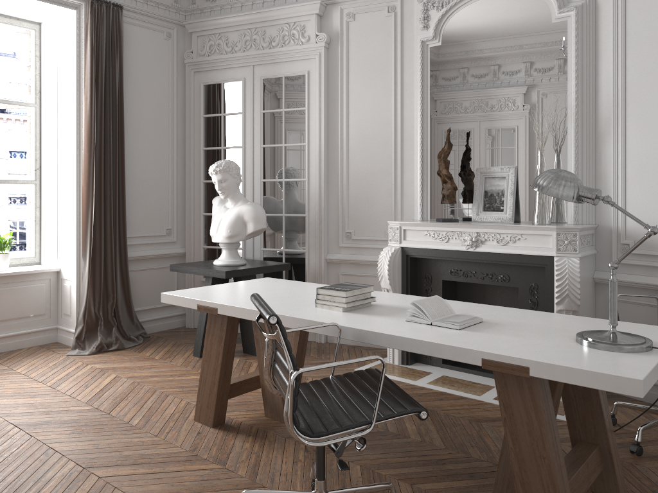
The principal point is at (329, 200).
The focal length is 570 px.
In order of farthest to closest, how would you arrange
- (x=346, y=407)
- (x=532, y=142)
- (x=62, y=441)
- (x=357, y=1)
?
(x=357, y=1) > (x=532, y=142) > (x=62, y=441) > (x=346, y=407)

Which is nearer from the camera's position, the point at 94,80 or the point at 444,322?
the point at 444,322

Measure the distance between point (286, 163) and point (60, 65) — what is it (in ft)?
7.44

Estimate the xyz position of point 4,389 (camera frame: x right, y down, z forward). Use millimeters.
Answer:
(-2249, 1312, 3940)

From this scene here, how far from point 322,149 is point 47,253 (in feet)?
9.18

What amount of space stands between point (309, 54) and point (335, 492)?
3.93 meters

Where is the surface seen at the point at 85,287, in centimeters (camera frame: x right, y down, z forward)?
(-214, 76, 498)

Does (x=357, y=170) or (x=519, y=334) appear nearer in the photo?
(x=519, y=334)

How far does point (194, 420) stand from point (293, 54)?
11.0ft

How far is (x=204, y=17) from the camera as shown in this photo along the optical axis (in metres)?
5.81

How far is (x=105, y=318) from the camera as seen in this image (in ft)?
16.7

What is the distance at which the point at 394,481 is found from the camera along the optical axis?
8.67 ft

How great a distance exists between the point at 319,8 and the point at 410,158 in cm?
162

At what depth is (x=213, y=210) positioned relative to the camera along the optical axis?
5.09m

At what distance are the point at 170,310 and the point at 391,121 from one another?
2.94 metres

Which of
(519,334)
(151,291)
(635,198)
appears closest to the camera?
(519,334)

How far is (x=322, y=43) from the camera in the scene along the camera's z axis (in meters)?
5.20

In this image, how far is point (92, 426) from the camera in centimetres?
329

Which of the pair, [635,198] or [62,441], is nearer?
[62,441]

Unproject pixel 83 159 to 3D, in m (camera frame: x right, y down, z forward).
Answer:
(-2.16, -0.36, 5.00)

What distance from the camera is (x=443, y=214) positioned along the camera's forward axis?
4714 mm

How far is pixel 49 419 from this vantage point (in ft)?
11.1

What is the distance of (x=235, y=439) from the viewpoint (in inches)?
123
